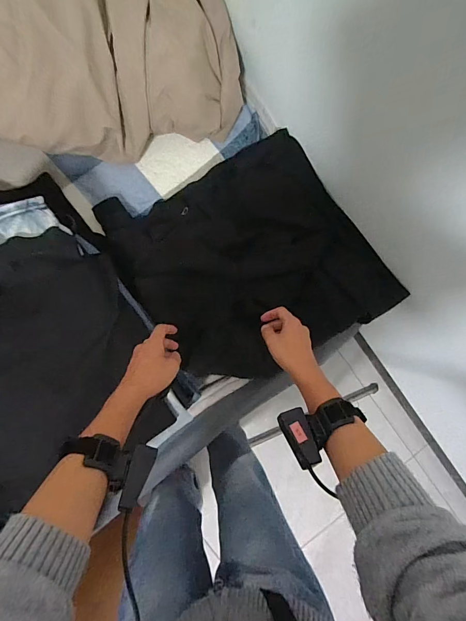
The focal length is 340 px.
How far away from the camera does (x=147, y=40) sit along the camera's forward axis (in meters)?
0.63

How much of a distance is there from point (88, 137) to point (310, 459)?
702 mm

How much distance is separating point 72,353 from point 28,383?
0.281 feet

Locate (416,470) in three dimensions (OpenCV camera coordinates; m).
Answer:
(0.696, 0.608, 1.291)

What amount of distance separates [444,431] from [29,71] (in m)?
1.43

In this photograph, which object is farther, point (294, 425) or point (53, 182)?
point (53, 182)

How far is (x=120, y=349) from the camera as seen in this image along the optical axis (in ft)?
2.06

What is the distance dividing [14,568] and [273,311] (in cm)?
44.1

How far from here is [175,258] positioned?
2.435 ft

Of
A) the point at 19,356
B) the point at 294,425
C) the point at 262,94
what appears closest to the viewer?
the point at 294,425

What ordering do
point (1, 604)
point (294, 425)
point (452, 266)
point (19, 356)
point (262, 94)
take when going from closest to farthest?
1. point (1, 604)
2. point (294, 425)
3. point (19, 356)
4. point (452, 266)
5. point (262, 94)

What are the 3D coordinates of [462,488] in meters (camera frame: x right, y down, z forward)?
(0.826, 0.642, 1.225)

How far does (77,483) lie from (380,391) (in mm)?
1170

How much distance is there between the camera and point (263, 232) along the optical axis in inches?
30.61

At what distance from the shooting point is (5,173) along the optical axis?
2.402ft

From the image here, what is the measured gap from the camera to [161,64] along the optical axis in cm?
64.0

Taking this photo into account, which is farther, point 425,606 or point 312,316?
point 312,316

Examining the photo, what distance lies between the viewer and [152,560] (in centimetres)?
58.8

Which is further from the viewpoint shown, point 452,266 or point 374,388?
point 374,388

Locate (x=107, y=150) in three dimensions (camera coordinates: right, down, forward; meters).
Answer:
(-0.261, -0.333, 0.708)

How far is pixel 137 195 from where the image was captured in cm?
76.8

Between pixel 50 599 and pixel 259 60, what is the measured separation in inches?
35.36

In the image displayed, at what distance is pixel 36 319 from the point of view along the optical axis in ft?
1.88
